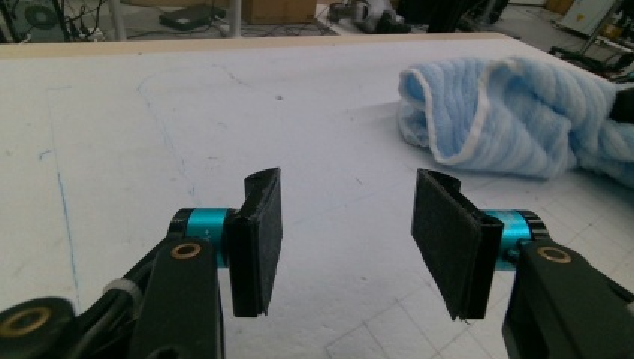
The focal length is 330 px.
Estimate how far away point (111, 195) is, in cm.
15.7
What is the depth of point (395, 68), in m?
0.352
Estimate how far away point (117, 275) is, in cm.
12.8
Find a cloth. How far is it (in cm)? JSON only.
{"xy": [507, 115], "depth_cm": 21.7}
